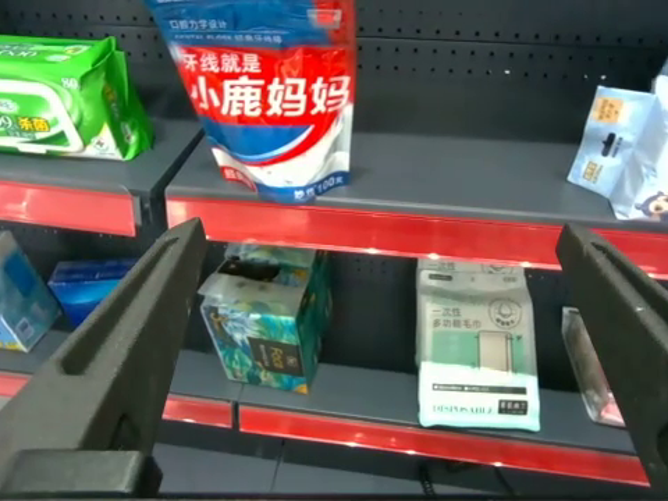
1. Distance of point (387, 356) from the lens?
29.9 inches
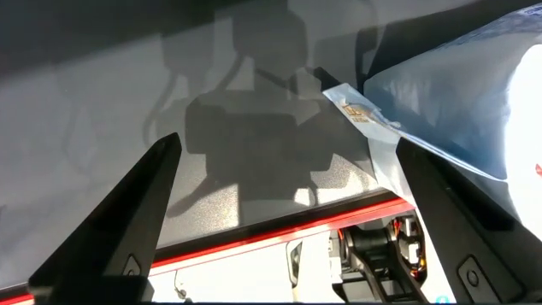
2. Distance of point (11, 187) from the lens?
7.4 inches
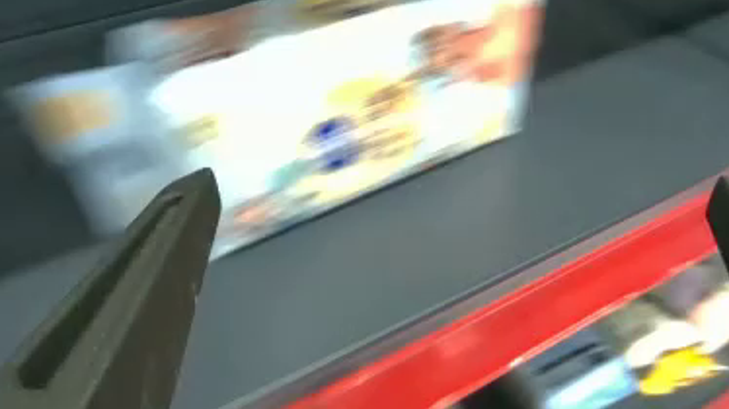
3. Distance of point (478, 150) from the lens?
15.9 inches
